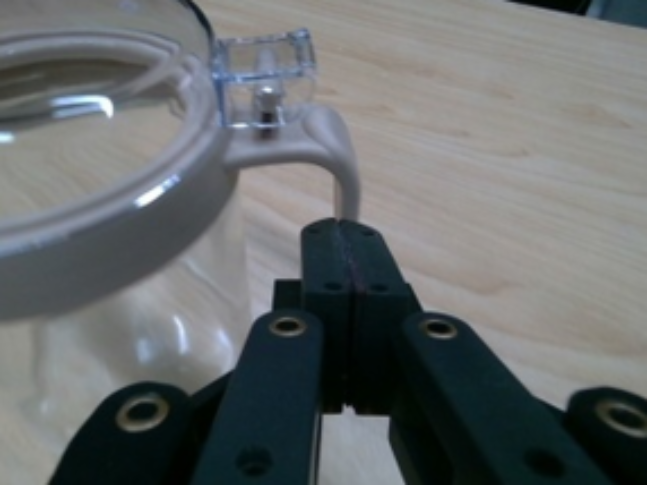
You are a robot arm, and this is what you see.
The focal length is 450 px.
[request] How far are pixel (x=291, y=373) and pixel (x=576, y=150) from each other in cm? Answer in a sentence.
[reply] The real-world distance between pixel (x=291, y=373) and pixel (x=576, y=150) is approximately 24.3 cm.
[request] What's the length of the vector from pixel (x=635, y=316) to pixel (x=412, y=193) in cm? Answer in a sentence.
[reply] The 3D distance between pixel (x=635, y=316) and pixel (x=412, y=193) comes to 10.1 cm.
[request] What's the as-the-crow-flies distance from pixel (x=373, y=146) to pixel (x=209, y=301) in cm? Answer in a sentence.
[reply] Measured in 3D, the distance from pixel (x=373, y=146) to pixel (x=209, y=301) is 12.6 cm.
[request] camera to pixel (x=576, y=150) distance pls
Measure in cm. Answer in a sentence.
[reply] The z-distance from the camera to pixel (x=576, y=150) is 24.8 cm.
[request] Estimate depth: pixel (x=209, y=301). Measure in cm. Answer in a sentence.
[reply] Pixel (x=209, y=301) lies at roughly 16.8 cm from the camera.
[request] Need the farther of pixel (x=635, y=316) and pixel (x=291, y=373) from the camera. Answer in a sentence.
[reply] Of pixel (x=635, y=316) and pixel (x=291, y=373), the one with the larger depth is pixel (x=635, y=316).
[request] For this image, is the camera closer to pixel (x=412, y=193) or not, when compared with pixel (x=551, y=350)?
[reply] no
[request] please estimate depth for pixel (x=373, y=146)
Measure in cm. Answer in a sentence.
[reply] From the lens, pixel (x=373, y=146) is about 24.1 cm away.
